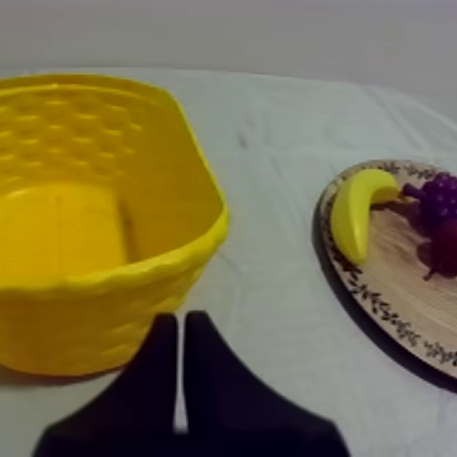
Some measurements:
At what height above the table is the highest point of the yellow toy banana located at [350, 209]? 1.9 inches
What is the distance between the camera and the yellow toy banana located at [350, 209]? 15.5 inches
